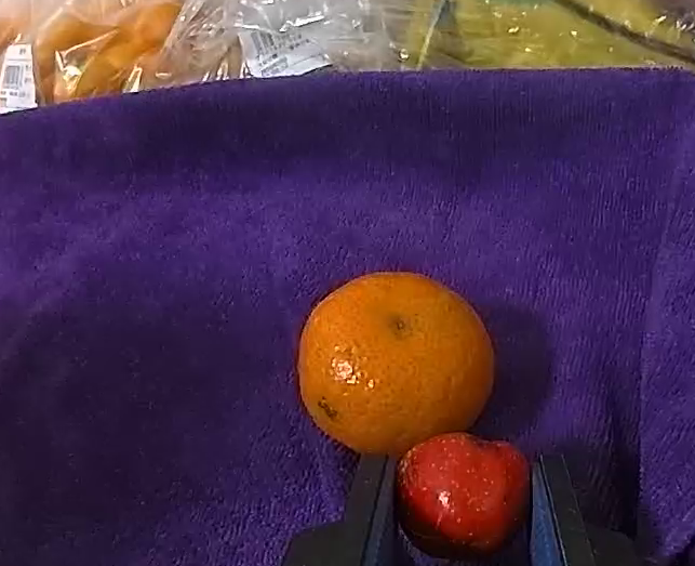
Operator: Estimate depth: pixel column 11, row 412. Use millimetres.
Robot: around 184 mm
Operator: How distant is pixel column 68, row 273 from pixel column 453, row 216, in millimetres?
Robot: around 133 mm
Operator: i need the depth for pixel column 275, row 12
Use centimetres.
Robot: around 23.7 cm
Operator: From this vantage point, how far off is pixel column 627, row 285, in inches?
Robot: around 6.3 in
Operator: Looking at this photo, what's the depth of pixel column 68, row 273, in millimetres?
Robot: around 220 mm
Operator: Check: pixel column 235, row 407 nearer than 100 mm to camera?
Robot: no
